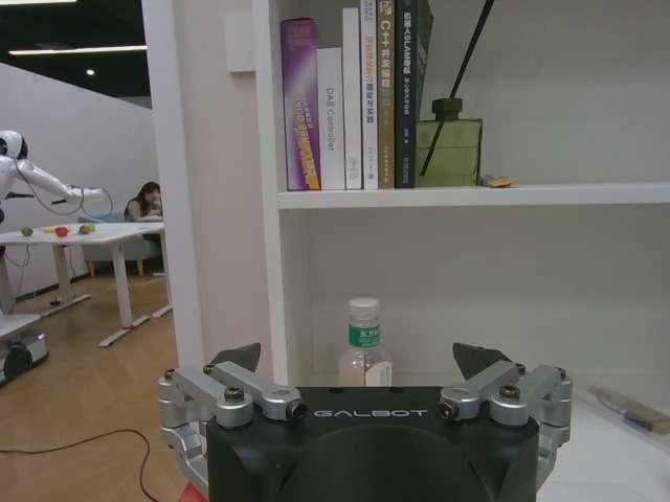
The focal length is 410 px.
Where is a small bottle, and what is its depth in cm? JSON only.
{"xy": [366, 366], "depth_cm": 51.8}
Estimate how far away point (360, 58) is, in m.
0.483
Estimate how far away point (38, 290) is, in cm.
403.2
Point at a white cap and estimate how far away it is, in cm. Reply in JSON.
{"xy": [363, 309], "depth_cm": 51.7}
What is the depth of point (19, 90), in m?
3.771
